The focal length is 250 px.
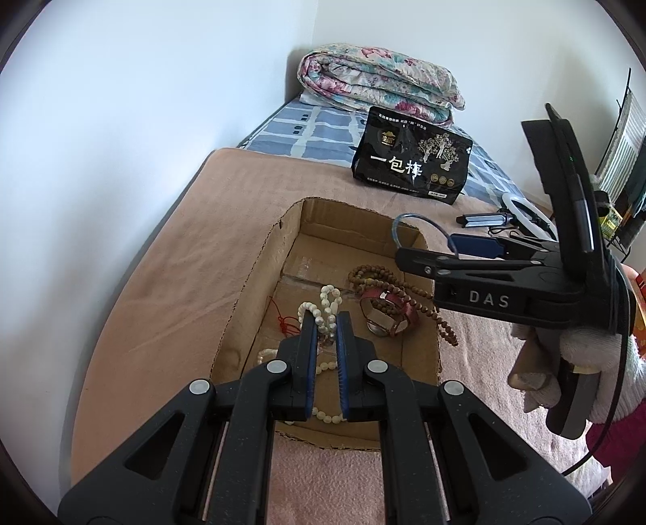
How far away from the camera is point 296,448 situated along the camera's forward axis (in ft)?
0.560

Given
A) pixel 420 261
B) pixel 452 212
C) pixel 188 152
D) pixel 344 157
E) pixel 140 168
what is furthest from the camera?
pixel 344 157

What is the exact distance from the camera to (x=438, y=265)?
0.140 metres

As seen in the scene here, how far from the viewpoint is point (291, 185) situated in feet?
1.412

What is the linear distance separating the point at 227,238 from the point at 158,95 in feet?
0.793

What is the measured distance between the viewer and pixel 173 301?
24.4cm

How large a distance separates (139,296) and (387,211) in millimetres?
407

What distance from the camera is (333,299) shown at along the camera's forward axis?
0.440ft

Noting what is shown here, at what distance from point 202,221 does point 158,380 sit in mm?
234

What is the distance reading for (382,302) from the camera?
233 millimetres

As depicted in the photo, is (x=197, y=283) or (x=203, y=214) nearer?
(x=197, y=283)

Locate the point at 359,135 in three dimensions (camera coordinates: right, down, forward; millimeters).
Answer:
(112, -372, 714)

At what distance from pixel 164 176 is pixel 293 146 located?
0.353 meters

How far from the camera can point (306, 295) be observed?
0.919 feet

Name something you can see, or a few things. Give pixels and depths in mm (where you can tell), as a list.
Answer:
- white bead strand (325, 300)
- small red cord (284, 323)
- red strap watch (384, 313): 243 mm

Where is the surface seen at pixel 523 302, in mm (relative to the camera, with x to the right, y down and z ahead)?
(92, 22, 86)

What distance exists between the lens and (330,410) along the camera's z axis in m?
0.193

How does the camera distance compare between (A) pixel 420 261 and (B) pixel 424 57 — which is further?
(B) pixel 424 57
